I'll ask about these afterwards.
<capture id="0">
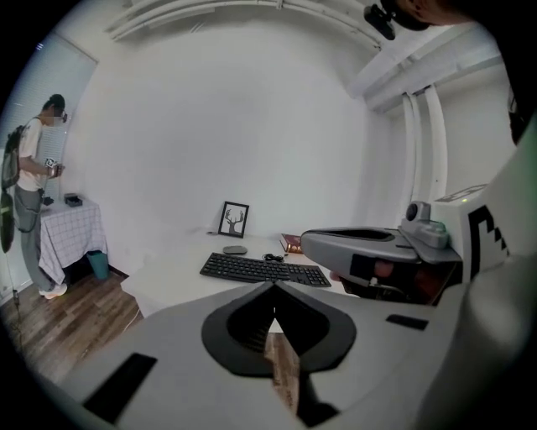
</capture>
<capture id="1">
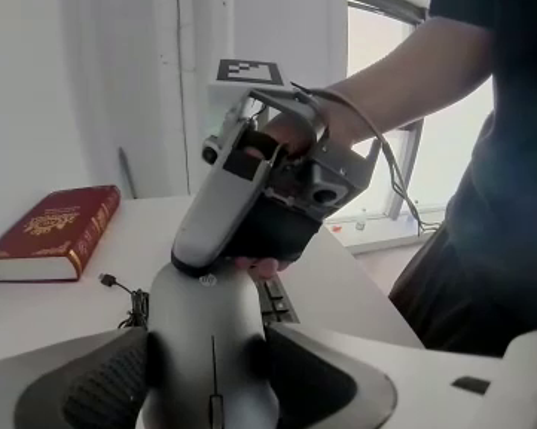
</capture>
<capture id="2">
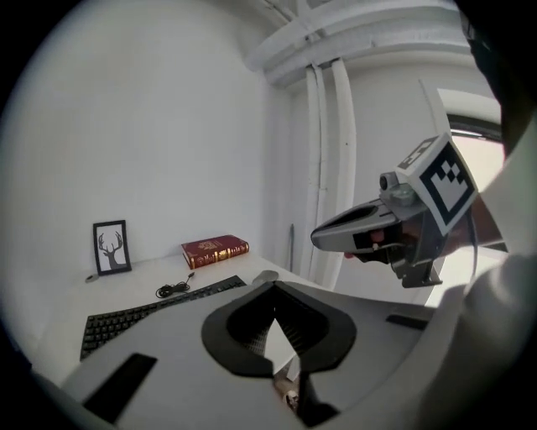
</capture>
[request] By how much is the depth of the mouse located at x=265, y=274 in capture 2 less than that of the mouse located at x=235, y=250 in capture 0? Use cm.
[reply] 14.2
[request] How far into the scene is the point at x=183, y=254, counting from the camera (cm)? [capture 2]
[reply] 51.2
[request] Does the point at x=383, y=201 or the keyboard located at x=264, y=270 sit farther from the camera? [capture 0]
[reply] point at x=383, y=201
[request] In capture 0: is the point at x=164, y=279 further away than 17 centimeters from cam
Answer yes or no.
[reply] Yes.
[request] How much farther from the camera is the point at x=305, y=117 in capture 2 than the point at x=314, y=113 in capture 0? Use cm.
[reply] 15.2
